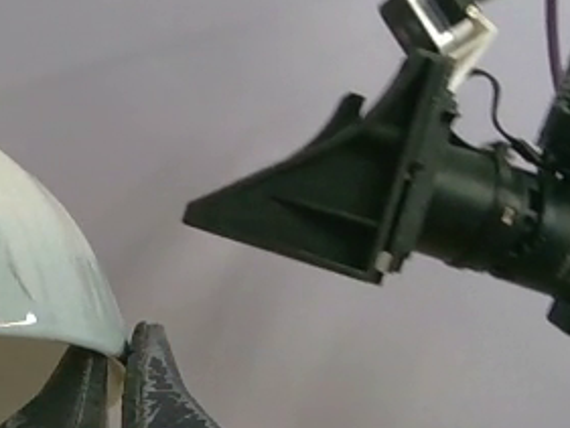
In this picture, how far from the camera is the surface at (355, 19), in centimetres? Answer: It's 62 centimetres away.
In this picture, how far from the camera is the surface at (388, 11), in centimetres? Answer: It's 41 centimetres away.
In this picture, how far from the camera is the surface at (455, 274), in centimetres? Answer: It's 67 centimetres away.
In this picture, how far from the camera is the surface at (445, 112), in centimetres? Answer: It's 36 centimetres away.
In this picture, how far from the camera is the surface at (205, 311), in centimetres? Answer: It's 67 centimetres away.
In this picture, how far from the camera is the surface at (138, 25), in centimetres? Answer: It's 61 centimetres away.
